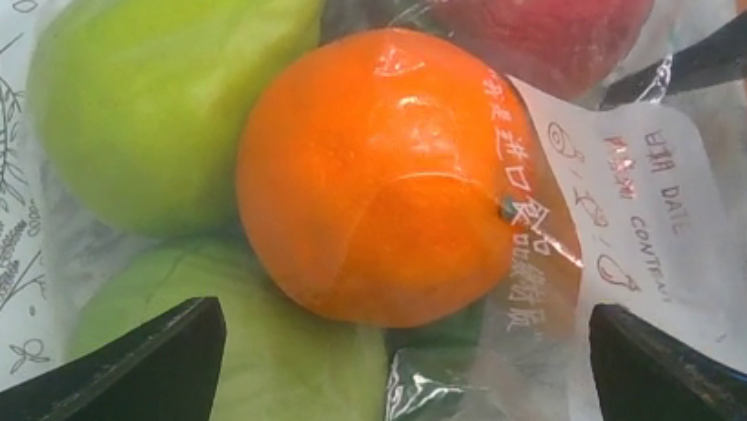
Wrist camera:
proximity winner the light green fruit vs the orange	orange
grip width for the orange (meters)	0.068
